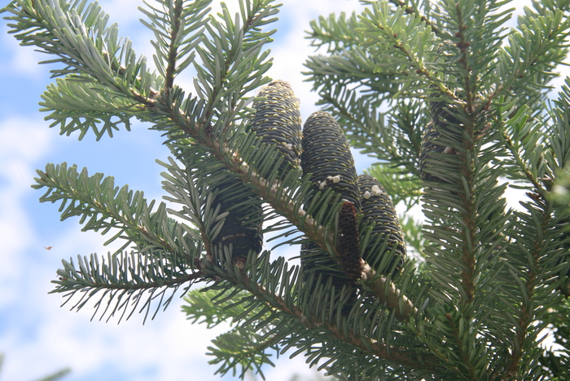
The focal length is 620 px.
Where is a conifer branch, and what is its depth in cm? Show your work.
Location: (339, 331)
Edge pixels: (243, 282), (431, 369)
Size in the image = √((431 − 243)² + (369 − 282)²) = 207 px
Real size ≈ 10.8 cm
Distance from the camera = focal length × real size ÷ size in the image = 620 × 10.8 ÷ 207 = 32.3 cm
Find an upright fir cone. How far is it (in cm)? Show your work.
Location: (326, 174)
Edge pixels: (325, 281), (326, 112)
Size in the image = √((326 − 325)² + (281 − 112)²) = 169 px
Real size ≈ 9.4 cm
Distance from the camera = focal length × real size ÷ size in the image = 620 × 9.4 ÷ 169 = 34.5 cm
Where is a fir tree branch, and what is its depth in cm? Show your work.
Location: (292, 212)
Edge pixels: (163, 104), (414, 312)
Size in the image = √((414 − 163)² + (312 − 104)²) = 326 px
Real size ≈ 17.1 cm
Distance from the camera = focal length × real size ÷ size in the image = 620 × 17.1 ÷ 326 = 32.5 cm
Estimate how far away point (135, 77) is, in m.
0.31
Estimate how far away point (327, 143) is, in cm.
35.4
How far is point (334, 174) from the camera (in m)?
0.34
